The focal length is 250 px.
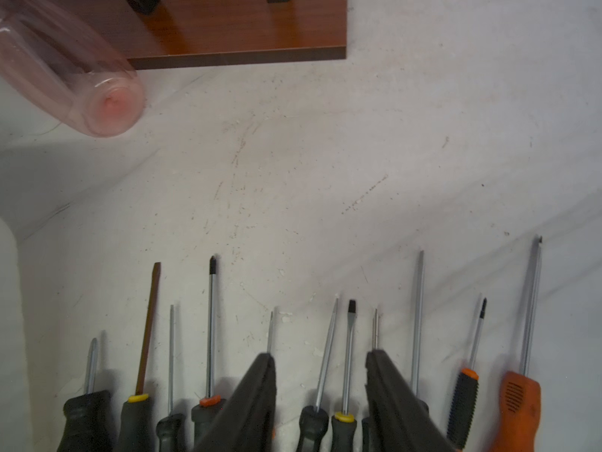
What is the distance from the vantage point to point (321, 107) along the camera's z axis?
0.846ft

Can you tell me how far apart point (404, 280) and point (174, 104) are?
292 mm

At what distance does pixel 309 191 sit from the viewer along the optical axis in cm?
23.8

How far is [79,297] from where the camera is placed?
0.250 metres

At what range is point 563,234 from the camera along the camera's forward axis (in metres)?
0.191

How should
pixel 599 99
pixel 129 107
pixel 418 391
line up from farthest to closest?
pixel 129 107 > pixel 599 99 > pixel 418 391

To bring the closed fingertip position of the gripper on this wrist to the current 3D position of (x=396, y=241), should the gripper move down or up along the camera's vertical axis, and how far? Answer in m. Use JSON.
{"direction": "up", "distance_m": 0.037}

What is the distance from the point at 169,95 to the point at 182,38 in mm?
62

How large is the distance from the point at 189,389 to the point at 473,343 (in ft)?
0.739

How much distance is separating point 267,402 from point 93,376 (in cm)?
21.2

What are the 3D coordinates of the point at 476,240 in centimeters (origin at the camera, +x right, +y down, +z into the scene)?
(14.8, 1.2, 20.1)

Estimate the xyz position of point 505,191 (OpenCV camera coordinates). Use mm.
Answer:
(179, -28, 207)

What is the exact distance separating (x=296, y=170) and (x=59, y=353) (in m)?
0.257

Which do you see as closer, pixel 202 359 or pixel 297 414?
pixel 297 414

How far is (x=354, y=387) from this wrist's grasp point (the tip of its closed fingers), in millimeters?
121

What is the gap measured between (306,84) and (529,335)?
286 millimetres

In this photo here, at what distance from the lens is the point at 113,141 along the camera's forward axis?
0.290 metres

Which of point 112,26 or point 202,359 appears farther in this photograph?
point 112,26

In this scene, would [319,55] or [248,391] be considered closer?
[248,391]

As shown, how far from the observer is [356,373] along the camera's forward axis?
0.194 metres

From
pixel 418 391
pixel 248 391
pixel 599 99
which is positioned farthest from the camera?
pixel 599 99

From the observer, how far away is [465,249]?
7.94 inches

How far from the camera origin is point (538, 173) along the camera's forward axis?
0.206 metres

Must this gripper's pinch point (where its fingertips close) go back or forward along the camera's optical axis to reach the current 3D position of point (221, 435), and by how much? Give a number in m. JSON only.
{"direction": "back", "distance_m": 0.034}

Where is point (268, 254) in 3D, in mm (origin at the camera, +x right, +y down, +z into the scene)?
(-28, 24, 229)

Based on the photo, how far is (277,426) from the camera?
19.4 centimetres

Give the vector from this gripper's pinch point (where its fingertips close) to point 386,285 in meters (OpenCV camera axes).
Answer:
(0.064, -0.004, 0.110)
